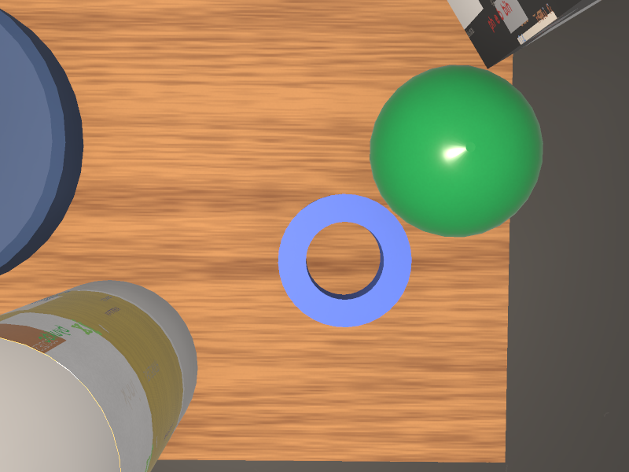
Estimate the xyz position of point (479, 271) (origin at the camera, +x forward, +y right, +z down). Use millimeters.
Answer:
(374, 71, 15)

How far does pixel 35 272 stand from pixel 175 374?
0.308 ft

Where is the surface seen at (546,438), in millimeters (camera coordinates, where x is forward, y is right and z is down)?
(378, 101, 88)

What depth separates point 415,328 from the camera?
0.375m

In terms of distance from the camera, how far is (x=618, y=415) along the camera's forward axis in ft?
1.239

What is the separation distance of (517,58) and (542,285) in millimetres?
98

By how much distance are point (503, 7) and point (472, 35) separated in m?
0.057

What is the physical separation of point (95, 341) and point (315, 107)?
15.5cm

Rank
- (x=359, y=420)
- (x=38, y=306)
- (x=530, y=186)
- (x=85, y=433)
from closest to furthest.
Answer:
(x=85, y=433)
(x=38, y=306)
(x=530, y=186)
(x=359, y=420)

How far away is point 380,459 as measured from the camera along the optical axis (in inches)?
14.87

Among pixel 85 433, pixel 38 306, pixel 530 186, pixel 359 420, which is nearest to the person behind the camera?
pixel 85 433

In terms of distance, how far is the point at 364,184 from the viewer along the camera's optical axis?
37.2cm

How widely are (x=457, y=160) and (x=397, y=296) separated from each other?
0.073m

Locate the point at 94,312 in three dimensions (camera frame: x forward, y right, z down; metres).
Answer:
(0.291, -0.074, 0.026)

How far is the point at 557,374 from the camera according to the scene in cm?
37.7

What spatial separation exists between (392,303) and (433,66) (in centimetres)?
10.3

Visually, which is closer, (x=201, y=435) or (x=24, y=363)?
(x=24, y=363)

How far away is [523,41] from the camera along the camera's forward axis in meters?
0.306

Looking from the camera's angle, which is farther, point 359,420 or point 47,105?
point 359,420

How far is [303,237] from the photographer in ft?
1.162

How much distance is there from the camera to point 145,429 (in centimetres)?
25.9

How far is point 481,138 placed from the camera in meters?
0.305
